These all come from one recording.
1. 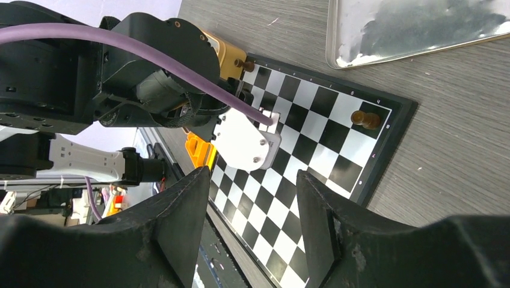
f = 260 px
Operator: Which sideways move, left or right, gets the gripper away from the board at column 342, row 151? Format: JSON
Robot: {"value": "left"}
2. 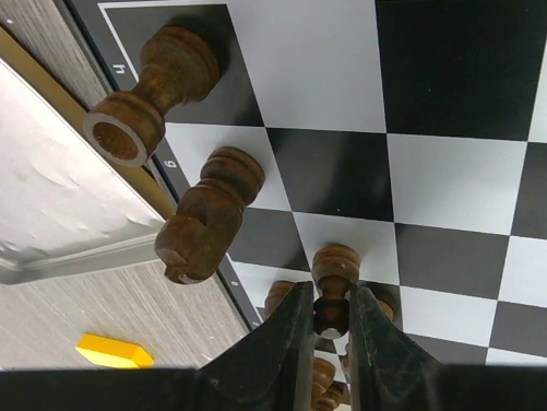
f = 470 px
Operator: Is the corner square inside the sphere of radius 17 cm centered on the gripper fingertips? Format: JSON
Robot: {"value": true}
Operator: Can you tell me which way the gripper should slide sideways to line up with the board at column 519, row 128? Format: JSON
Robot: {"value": "right"}
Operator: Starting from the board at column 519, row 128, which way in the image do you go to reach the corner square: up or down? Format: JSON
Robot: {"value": "up"}
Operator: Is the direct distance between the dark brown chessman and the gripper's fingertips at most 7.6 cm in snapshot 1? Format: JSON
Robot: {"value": false}
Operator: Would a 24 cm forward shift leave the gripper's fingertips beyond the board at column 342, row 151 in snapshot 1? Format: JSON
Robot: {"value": true}
